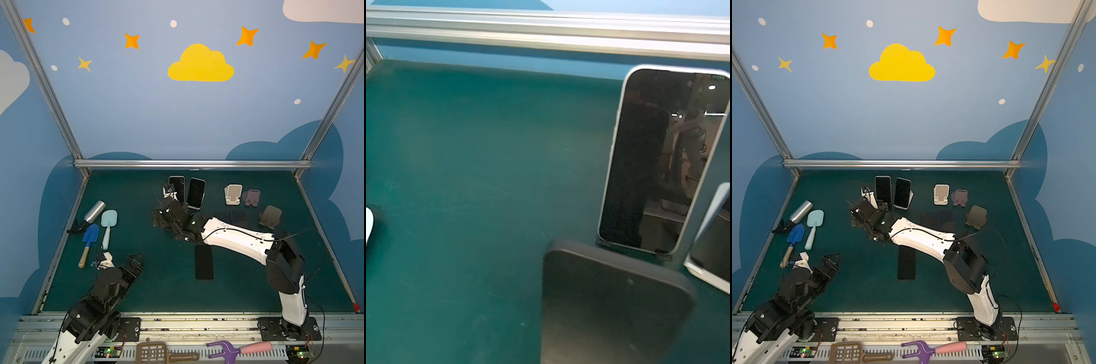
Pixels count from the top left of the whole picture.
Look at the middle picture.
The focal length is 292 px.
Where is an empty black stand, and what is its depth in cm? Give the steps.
Position in the image: (609, 321)
Opposite edges: (541, 307), (667, 349)
Span in pixels = √((667 − 541)² + (349 − 307)²) = 133 px
Physical span ≈ 7.2 cm
Distance from the camera = focal length × physical span / span in pixels = 292 × 7.2 / 133 = 15.8 cm
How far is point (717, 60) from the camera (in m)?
0.326
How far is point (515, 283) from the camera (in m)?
0.296
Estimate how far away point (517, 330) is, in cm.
27.4
